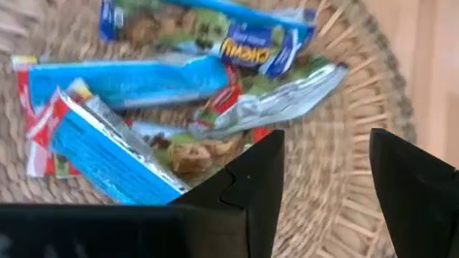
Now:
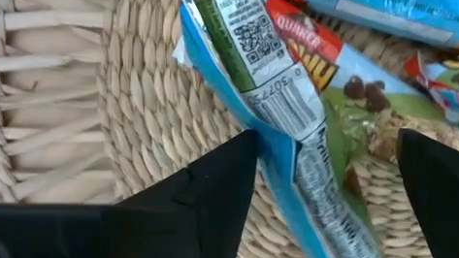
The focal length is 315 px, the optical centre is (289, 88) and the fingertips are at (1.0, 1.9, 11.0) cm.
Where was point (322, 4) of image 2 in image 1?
[116, 105]
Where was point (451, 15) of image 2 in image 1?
[191, 84]
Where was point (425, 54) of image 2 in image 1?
[193, 107]
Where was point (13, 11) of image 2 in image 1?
out of view
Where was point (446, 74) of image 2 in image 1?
[199, 114]
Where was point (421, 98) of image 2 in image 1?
[185, 132]
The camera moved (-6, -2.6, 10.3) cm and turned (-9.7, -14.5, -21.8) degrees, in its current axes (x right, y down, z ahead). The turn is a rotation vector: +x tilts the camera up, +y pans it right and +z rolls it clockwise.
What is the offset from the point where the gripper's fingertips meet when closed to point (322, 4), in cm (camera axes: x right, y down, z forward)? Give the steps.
Match in image 1: (116, 105)
Lens distortion: small
Corrected for the turn = (116, 105) rotated by (9.7, 14.5, 21.8) degrees = (220, 7)
Parallax in x = 220 - 322 = -102 px
Pixels from centre = 220 - 289 = -69 px
Depth = (focal length * move right - pixels from centre * move ahead) / parallax = (315 * (-6) - (-69) * 10.3) / (-102) = (-1890 - (-710.7)) / (-102) = -1179.3 / (-102) = 11.6 cm
Right of the camera = (x - centre x) * depth / focal length = (322 - 289) * 11.6 / 315 = 1.2 cm
Down from the camera = (y - centre y) * depth / focal length = (4 - 88) * 11.6 / 315 = -3.1 cm
Offset = (right, down, depth) - fingertips = (1.2, -3.1, 11.6) - (1.0, 1.9, 11.0) = (0.2, -5.0, 0.6) cm
Between the fingers? no
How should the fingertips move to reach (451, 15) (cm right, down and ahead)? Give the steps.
Match in image 1: (191, 84)
Lens distortion: small
Corrected for the turn = (191, 84) rotated by (9.7, 14.5, 21.8) degrees = (289, 11)
Parallax in x = 289 - 451 = -162 px
Pixels from centre = 289 - 289 = 0 px
Depth = (focal length * move right - pixels from centre * move ahead) / parallax = (315 * (-6) - 0 * 10.3) / (-162) = (-1890 - 0) / (-162) = -1890 / (-162) = 11.7 cm
Right of the camera = (x - centre x) * depth / focal length = (451 - 289) * 11.7 / 315 = 6.0 cm
Down from the camera = (y - centre y) * depth / focal length = (15 - 88) * 11.7 / 315 = -2.7 cm
Offset = (right, down, depth) - fingertips = (6.0, -2.7, 11.7) - (1.0, 1.9, 11.0) = (5.0, -4.6, 0.7) cm
Between the fingers? no
